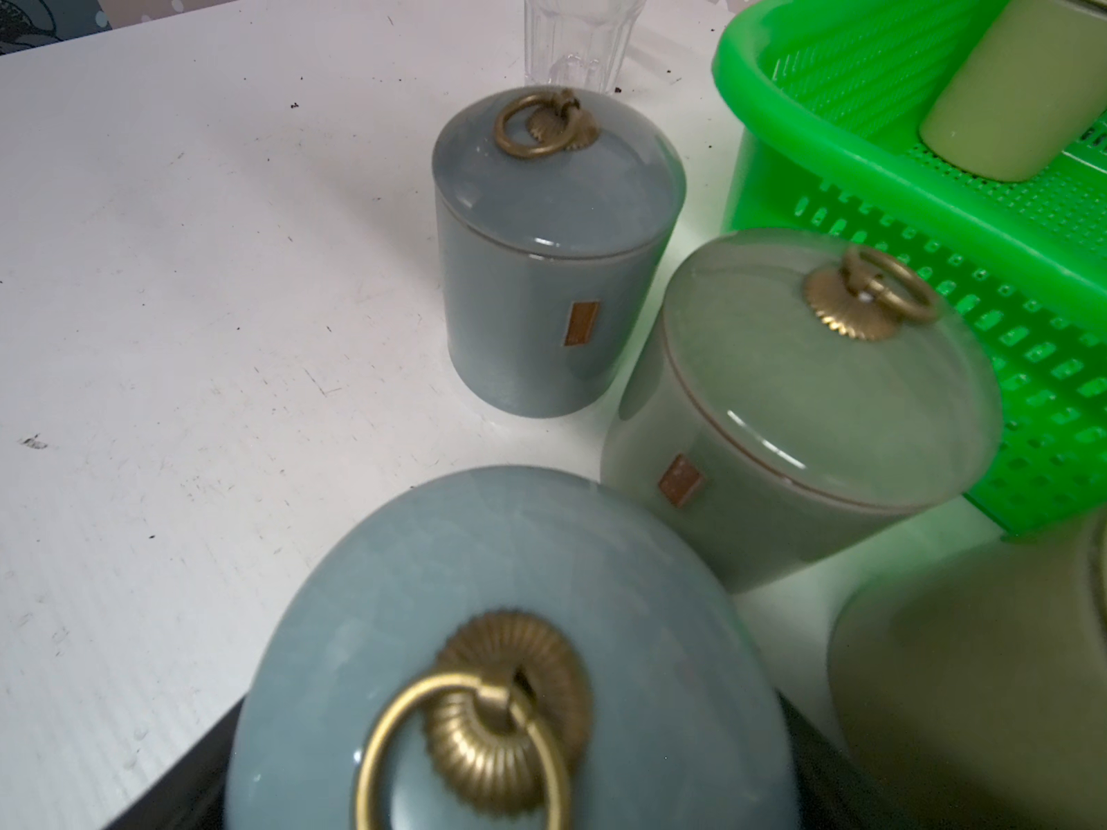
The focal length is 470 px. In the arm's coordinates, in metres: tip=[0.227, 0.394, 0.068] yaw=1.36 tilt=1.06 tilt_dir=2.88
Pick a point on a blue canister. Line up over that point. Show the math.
Blue canister: pixel (490, 611)
Spot straight below the gripper: (510, 676)
Gap right in the picture ≈ -0.007 m
Gap up in the picture ≈ 0.004 m
Picture right, in the arm's axes = (cos(yaw), sin(yaw)) = (cos(1.36), sin(1.36)) = (0.209, 0.978)
Picture up, in the arm's axes = (-sin(yaw), cos(yaw)) = (-0.978, 0.209)
Move = gap right × picture right + gap up × picture up = -0.007 × (0.209, 0.978) + 0.004 × (-0.978, 0.209) = (-0.005, -0.006) m
Target = tip + move = (0.227, 0.394) + (-0.005, -0.006) = (0.222, 0.388) m
Length of the move = √((-0.005)² + (-0.006)²) = 0.008 m
Lined up already (within 0.02 m)? 0.008 < 0.02, so yes
